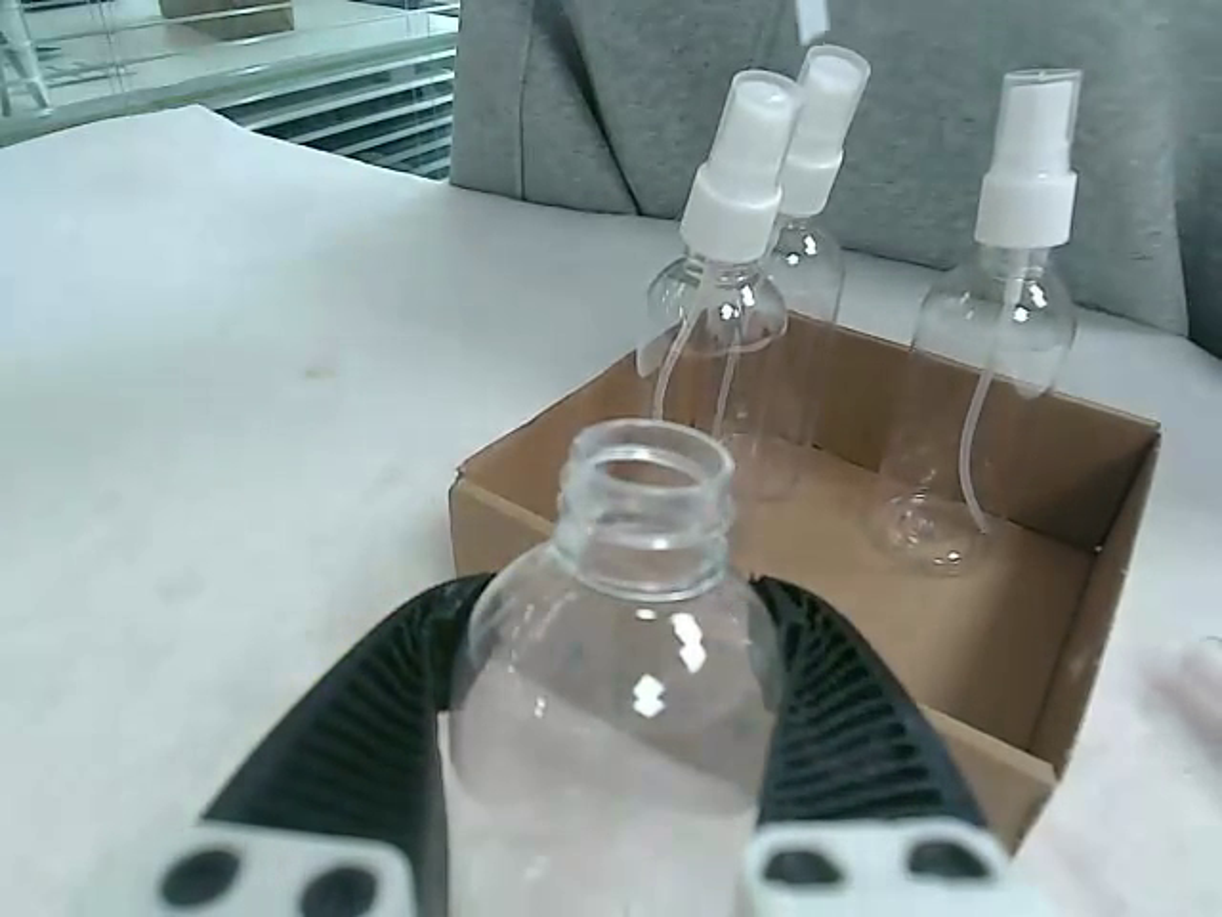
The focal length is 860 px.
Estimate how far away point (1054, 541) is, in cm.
33.3
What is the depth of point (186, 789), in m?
0.24
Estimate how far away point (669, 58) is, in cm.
50.2
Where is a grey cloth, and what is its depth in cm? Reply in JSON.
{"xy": [587, 106], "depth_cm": 55.1}
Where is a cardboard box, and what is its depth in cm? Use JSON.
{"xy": [995, 644], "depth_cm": 29.4}
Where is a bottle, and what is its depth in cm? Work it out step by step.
Location: (617, 669)
Endpoints: (455, 667), (779, 667)
Apparent size = 779 - 455 = 324 px
True size: about 4.2 cm
Depth = focal length * true size / apparent size = 860 * 4.2 / 324 = 11.1 cm
